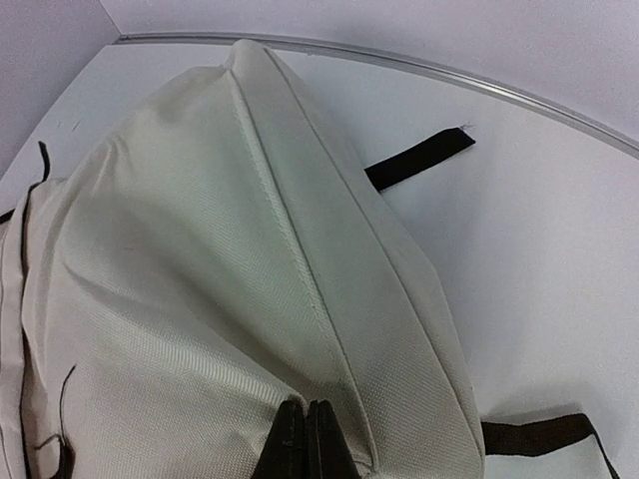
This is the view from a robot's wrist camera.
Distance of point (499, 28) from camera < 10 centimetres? No.
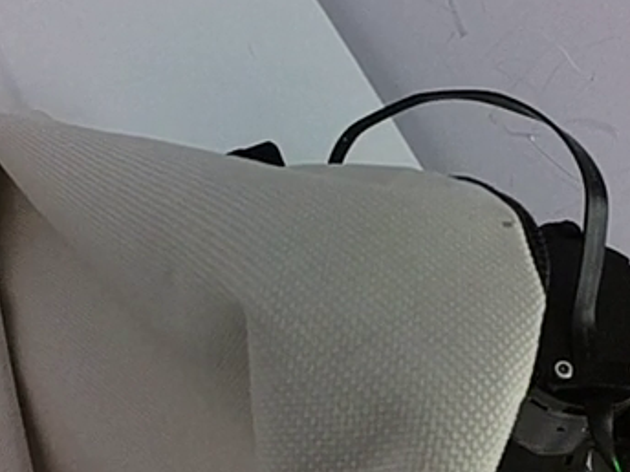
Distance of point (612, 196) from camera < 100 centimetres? Yes.
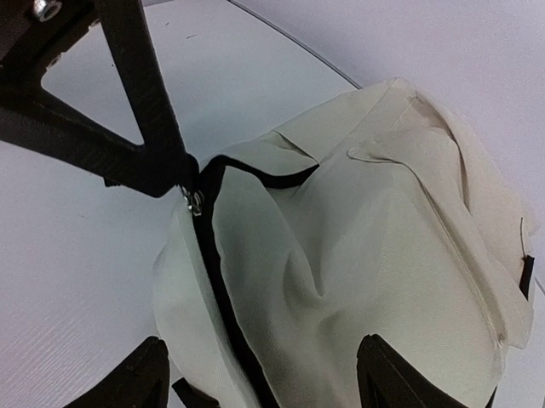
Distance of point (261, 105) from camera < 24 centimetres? No.
